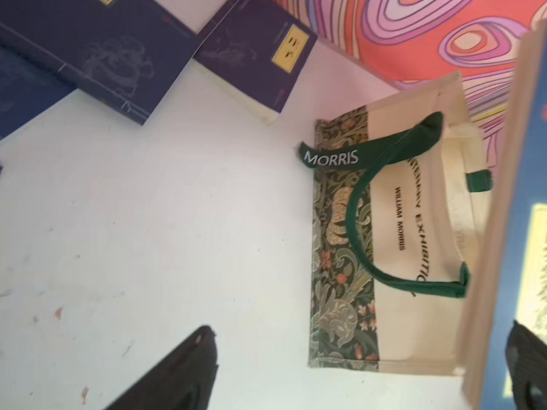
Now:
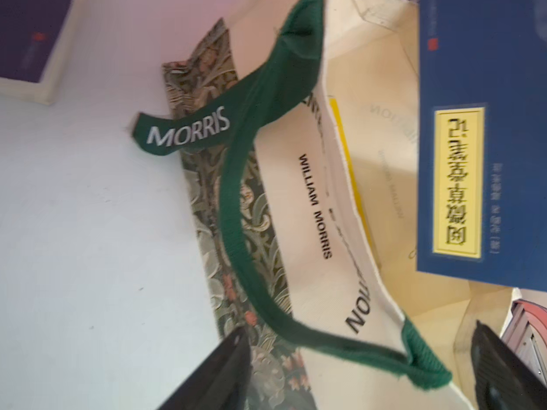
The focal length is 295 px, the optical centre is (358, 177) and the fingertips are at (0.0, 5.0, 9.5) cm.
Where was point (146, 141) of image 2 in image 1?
[303, 157]
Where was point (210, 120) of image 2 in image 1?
[344, 156]
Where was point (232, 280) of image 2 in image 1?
[331, 254]
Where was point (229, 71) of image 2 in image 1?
[363, 133]
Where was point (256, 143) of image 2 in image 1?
[377, 173]
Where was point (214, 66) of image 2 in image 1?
[353, 128]
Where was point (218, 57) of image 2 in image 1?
[357, 124]
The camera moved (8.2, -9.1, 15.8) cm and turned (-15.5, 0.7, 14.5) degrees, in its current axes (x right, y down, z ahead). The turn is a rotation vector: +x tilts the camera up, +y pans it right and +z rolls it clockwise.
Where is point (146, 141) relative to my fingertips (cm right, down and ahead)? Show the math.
Same point in image 1: (303, 157)
Lens distortion: small
With the camera's turn undone = (303, 157) rotated by (15.5, -0.7, -14.5) degrees = (283, 90)
Disparity in x = 283 − 146 = 137 px
Pixels from centre = 283 − 358 = -75 px
Depth = (focal length × move right − pixels from centre × move ahead) / disparity = (295 × 8.2 − (-75) × 15.8) / 137 = (2419 − (-1185)) / 137 = 3604 / 137 = 26.3 cm
Right of the camera ≈ -18.9 cm
Down from the camera ≈ -3.0 cm
Offset = (right, down, depth) − fingertips = (-18.9, -3.0, 26.3) − (0.0, 5.0, 9.5) = (-18.9, -8.0, 16.8) cm
Between the fingers? no
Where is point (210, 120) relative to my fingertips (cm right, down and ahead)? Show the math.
Same point in image 1: (344, 156)
Lens distortion: small
With the camera's turn undone = (344, 156) rotated by (15.5, -0.7, -14.5) degrees = (324, 78)
Disparity in x = 324 − 210 = 114 px
Pixels from centre = 324 − 358 = -34 px
Depth = (focal length × move right − pixels from centre × move ahead) / disparity = (295 × 8.2 − (-34) × 15.8) / 114 = (2419 − (-537.2)) / 114 = 2956.2 / 114 = 25.9 cm
Right of the camera ≈ -13.0 cm
Down from the camera ≈ -4.7 cm
Offset = (right, down, depth) − fingertips = (-13.0, -4.7, 25.9) − (0.0, 5.0, 9.5) = (-13.0, -9.7, 16.4) cm
Between the fingers? no
